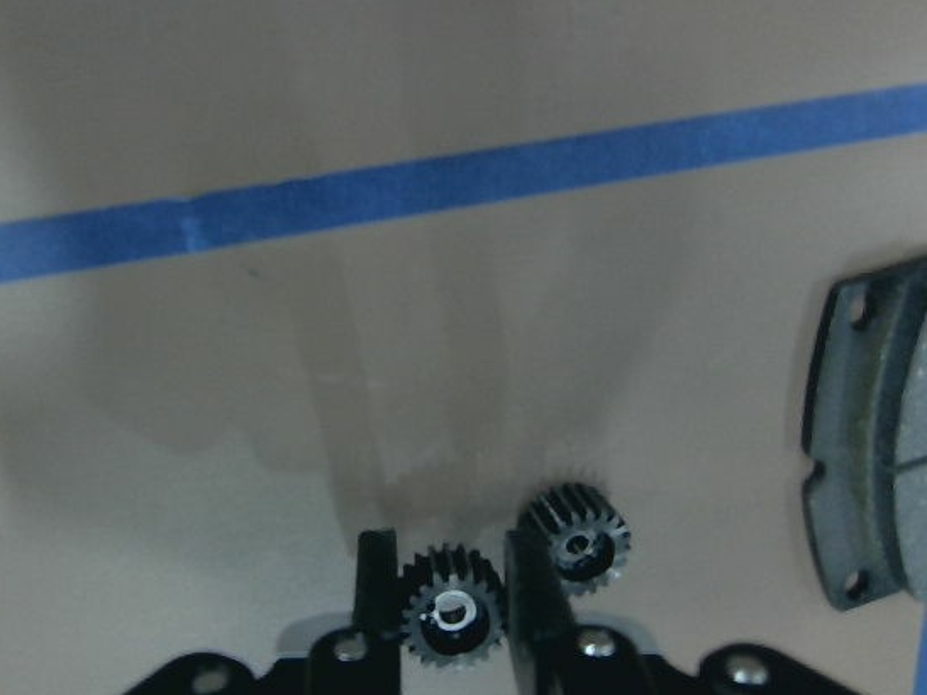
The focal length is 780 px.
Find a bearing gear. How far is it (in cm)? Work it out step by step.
Location: (455, 592)
Edge pixels: (452, 548), (452, 665)
Span in the image = 665 - 548 = 117 px
True span ≈ 2.1 cm
Distance from the camera = focal length · true span / span in the image = 780 · 2.1 / 117 = 14.0 cm
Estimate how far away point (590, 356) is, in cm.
15.7
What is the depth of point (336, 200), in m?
0.14
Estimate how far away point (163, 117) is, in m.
0.12
